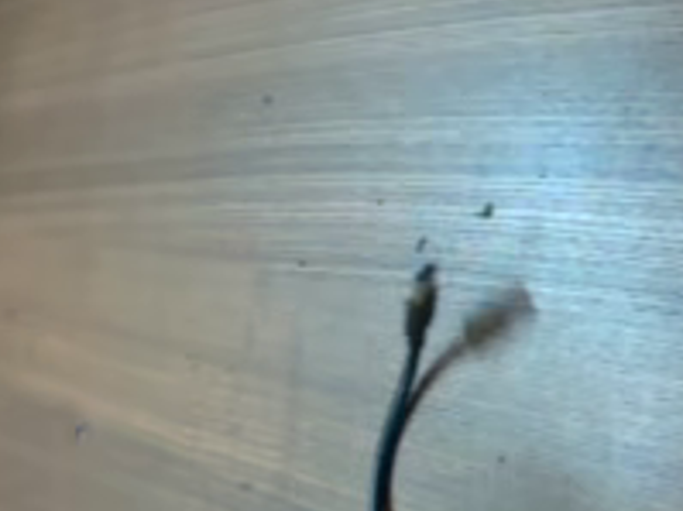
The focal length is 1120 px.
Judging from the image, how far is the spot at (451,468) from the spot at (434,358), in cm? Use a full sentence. The direct distance between the spot at (451,468) and the spot at (434,358) works out to 4.5 centimeters.
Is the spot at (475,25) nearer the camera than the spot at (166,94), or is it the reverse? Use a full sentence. Of the spot at (166,94) and the spot at (475,25), the one nearer the lens is the spot at (475,25).
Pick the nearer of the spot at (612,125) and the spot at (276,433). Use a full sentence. Comparing the spot at (612,125) and the spot at (276,433), the smaller distance from the camera belongs to the spot at (612,125).
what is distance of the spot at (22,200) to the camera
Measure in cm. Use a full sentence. The spot at (22,200) lies at roughly 74.0 centimeters from the camera.
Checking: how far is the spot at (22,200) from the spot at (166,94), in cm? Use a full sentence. The spot at (166,94) lies at a distance from the spot at (22,200) of about 16.7 centimeters.
